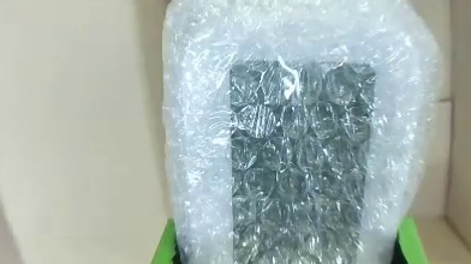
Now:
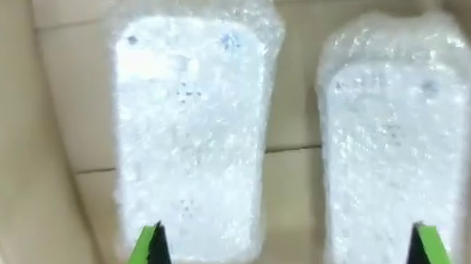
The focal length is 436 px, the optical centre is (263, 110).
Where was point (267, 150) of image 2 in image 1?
hidden
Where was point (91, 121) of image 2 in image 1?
hidden
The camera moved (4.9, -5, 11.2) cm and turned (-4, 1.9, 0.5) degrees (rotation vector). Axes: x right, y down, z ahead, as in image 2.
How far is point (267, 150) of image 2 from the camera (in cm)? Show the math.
Same point in image 1: hidden, so can't triangulate
Depth ~ 27.4 cm
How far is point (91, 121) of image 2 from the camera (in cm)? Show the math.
Same point in image 1: hidden, so can't triangulate
Depth ~ 26.0 cm
